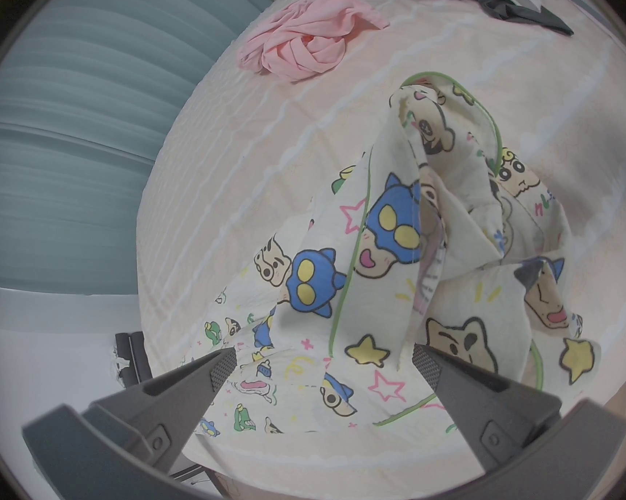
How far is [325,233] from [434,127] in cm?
9.2

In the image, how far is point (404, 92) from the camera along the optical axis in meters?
0.089

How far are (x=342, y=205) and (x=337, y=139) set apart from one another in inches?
3.68

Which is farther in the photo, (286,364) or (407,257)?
(286,364)

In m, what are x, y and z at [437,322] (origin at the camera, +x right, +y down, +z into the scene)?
(0.061, 0.035, 0.077)

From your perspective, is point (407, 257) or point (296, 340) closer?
point (407, 257)

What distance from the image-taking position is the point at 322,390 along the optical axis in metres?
0.135

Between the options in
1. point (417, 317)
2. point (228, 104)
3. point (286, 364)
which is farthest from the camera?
point (228, 104)

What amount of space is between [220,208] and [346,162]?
207 millimetres

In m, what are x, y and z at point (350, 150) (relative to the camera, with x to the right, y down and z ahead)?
(0.033, -0.090, 0.158)

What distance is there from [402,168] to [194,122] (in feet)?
2.327

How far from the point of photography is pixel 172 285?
380 mm

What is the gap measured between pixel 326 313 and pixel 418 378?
6.9 centimetres

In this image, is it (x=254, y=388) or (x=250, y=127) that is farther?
(x=250, y=127)

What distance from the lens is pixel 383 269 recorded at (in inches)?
3.61

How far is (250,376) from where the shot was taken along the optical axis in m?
0.162

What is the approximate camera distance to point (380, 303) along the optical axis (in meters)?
0.091

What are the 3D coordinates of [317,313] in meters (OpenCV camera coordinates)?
(0.002, 0.038, 0.110)

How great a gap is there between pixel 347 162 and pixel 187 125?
2.394ft

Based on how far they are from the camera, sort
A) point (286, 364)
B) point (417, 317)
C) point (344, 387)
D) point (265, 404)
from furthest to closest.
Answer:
point (265, 404) → point (286, 364) → point (344, 387) → point (417, 317)

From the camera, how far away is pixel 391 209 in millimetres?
90

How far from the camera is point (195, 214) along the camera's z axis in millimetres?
334

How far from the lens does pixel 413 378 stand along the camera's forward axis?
0.088 meters
